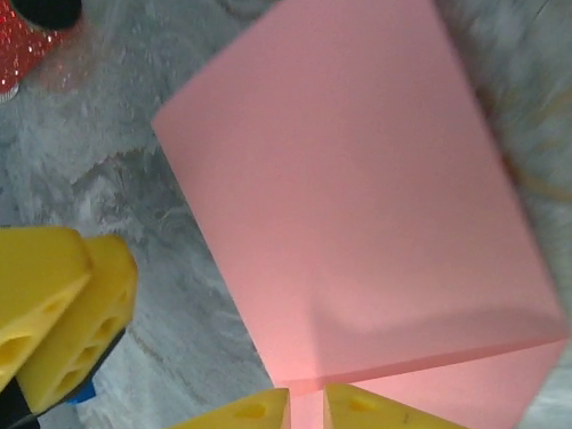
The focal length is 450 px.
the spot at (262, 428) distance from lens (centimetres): 7.0
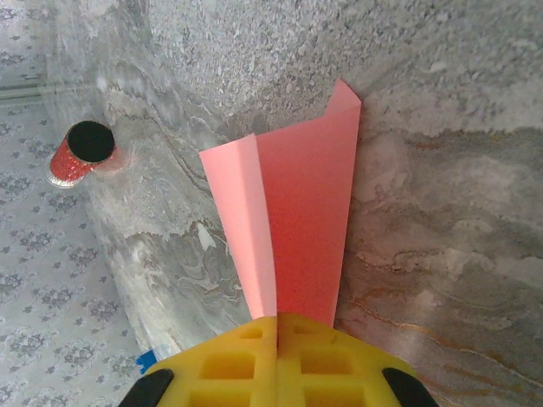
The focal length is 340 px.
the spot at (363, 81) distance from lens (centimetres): 8.6
